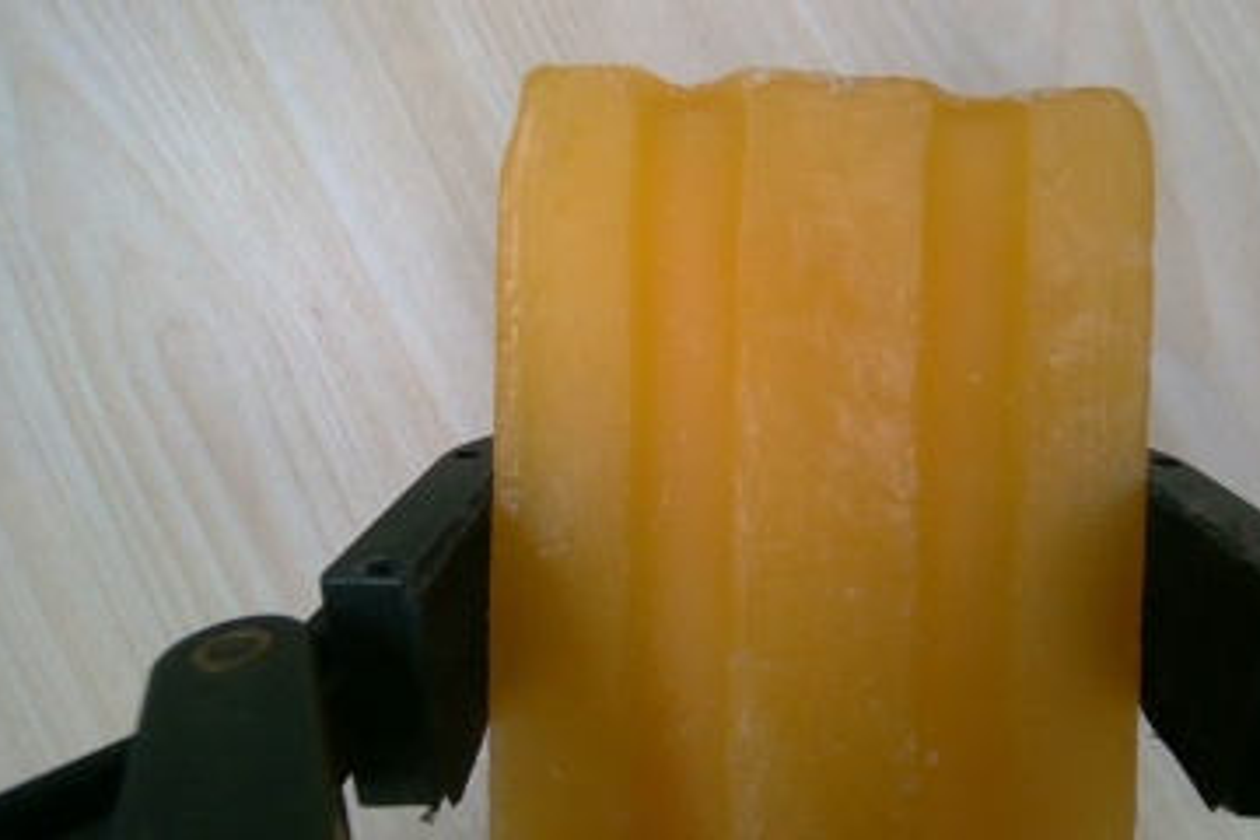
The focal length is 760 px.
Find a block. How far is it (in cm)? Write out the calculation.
Pixel: (824, 474)
Opposite edges: (496, 451), (1147, 467)
Size in pixels = √((1147 - 496)² + (467 - 451)²) = 651 px
Actual size ≈ 6.4 cm
Depth = focal length · actual size / size in pixels = 760 · 6.4 / 651 = 7.5 cm
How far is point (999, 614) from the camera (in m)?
0.074
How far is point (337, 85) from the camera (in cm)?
14.0
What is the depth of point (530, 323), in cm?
7.4
